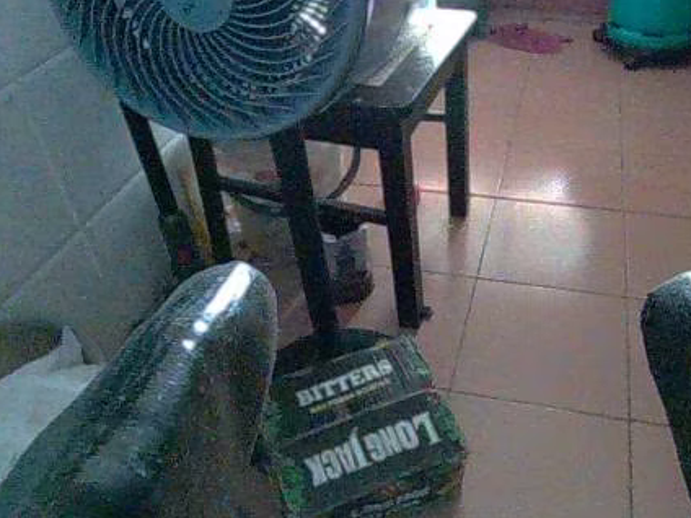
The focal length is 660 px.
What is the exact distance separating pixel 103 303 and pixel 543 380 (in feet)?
2.042

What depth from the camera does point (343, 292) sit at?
105.6 centimetres

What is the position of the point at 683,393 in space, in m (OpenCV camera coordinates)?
(0.046, 0.018, 0.085)

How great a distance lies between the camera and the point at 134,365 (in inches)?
2.83

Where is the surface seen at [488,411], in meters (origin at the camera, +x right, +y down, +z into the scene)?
(0.193, 0.207, 0.879)

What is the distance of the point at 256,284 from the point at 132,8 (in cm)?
45.3

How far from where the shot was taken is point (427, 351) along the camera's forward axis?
0.973 metres

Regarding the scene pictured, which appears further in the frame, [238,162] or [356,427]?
[238,162]

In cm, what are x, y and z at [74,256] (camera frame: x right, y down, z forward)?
(-35.0, -0.3, 89.1)

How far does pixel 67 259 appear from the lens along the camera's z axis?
0.881 meters

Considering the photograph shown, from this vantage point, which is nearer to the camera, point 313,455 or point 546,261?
point 313,455

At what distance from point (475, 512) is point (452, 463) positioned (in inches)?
3.90

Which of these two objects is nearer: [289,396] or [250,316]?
[250,316]

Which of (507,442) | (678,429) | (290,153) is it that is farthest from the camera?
(507,442)

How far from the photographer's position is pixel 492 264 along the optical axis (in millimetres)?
1098

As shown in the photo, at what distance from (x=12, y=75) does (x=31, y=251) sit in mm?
205

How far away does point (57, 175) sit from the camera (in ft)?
2.804

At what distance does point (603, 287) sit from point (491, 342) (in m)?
0.221

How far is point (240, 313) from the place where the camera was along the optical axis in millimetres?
88

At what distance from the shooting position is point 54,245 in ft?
2.825

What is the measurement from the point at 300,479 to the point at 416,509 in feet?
0.526

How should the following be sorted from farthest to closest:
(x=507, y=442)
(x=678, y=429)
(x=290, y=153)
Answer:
(x=507, y=442), (x=290, y=153), (x=678, y=429)

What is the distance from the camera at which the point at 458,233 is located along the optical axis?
3.848 feet
